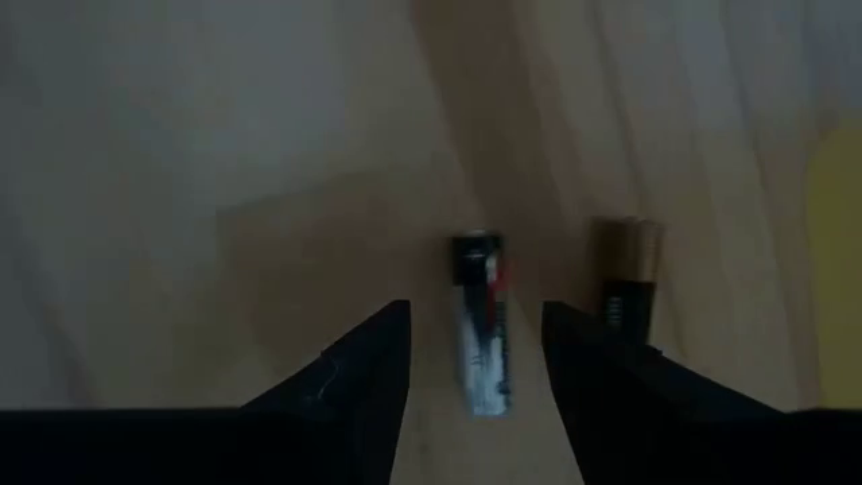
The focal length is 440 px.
<question>Suppose a half-photo thumbnail must include the gold-and-black battery at 624,291. Which half, right or left, should it show?</question>
<answer>Right.</answer>
<question>Shifting my gaze from the gold-and-black battery at 624,291 to the silver-and-dark battery at 481,324 in this shot, do my eyes move right or left?</question>
<answer>Left.</answer>
